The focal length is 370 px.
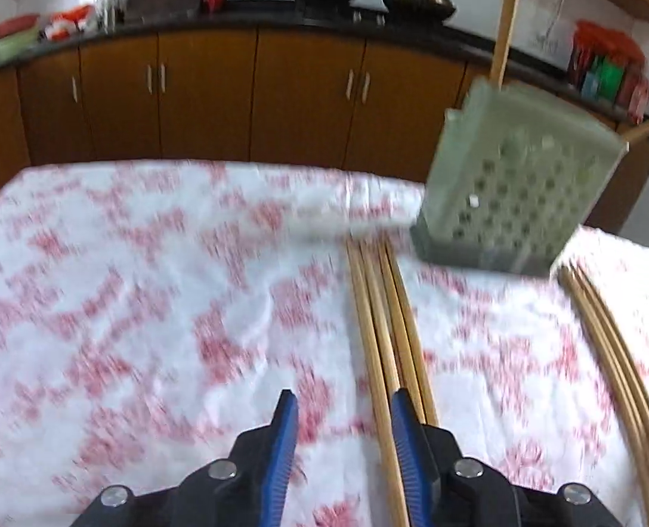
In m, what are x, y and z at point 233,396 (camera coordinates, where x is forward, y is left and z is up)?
(0.167, 0.045, -0.064)

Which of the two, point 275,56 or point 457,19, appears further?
point 457,19

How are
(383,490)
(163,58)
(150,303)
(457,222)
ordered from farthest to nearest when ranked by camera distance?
(163,58) > (457,222) > (150,303) > (383,490)

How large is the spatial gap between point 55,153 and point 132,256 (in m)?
1.651

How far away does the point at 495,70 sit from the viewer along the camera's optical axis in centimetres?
17.3

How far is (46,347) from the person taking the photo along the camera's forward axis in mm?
168

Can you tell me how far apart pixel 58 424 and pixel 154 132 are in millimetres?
1447

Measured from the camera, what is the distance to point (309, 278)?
0.242 meters

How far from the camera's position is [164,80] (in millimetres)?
1185

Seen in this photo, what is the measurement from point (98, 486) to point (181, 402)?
0.060m

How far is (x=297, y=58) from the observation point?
46.00 inches

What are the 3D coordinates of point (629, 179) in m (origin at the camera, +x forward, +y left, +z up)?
(1.338, -1.505, 0.492)

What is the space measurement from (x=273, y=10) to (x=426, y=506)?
6.152ft

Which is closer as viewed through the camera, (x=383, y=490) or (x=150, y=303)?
(x=383, y=490)

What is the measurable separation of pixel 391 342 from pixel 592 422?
5.76 inches

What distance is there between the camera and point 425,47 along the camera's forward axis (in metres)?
1.126

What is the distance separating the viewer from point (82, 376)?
0.159 metres

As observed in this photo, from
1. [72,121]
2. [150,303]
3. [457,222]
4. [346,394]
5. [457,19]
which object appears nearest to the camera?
[346,394]

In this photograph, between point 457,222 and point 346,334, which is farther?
point 457,222

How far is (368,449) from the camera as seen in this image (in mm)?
154

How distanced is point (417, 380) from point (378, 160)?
133.8 centimetres

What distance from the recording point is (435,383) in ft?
0.615

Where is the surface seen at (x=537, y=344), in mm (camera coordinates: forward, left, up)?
(220, -148, -53)
